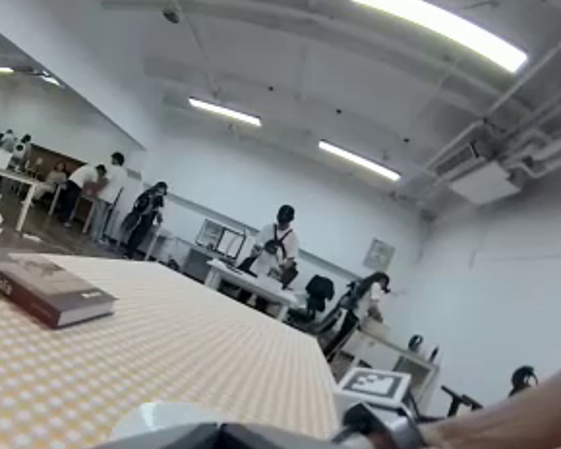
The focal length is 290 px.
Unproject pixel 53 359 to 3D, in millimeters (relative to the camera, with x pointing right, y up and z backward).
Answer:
(-251, -146, -240)

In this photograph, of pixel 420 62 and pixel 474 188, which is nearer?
pixel 420 62

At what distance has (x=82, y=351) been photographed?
0.941 ft

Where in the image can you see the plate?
(157, 417)

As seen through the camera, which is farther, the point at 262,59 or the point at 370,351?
the point at 370,351

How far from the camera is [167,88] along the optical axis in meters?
5.000

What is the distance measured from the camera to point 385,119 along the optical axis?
4.036 metres

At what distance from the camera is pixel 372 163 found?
407.0cm

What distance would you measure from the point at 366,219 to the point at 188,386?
17.475ft

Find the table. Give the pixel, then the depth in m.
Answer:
[70, 355], 0.265 m

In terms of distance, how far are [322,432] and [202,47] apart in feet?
15.270

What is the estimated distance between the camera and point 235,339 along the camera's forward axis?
67.4 centimetres

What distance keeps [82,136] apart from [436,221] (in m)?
6.991

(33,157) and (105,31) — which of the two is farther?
(33,157)

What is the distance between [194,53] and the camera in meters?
4.066

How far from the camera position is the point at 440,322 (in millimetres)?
3703

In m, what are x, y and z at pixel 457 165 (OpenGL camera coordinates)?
(2.118, 0.742, -3.436)

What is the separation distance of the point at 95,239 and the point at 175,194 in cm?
172.0

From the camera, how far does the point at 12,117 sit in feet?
15.693
